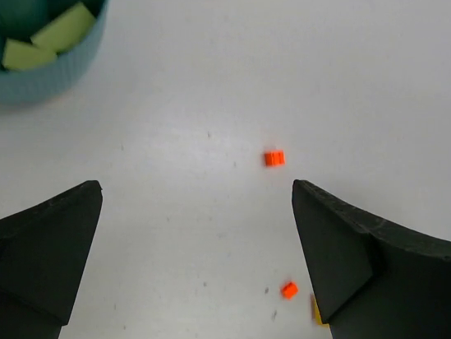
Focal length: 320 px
Prompt: If a laser dot intended for the tiny orange brick near (x=289, y=290) fell on the lime green brick near (x=65, y=32), would the dot be off to the left or right of where it should be?
a. right
b. left
Response: b

Prompt: In the camera's image, would moving the tiny orange brick near (x=289, y=290) straight to the right head it toward the lime green brick near (x=65, y=32)?
a. yes
b. no
Response: b

Prompt: From the camera's own point of view, is the teal divided bowl near (x=11, y=2) toward its left or right?
a. right
b. left
Response: b

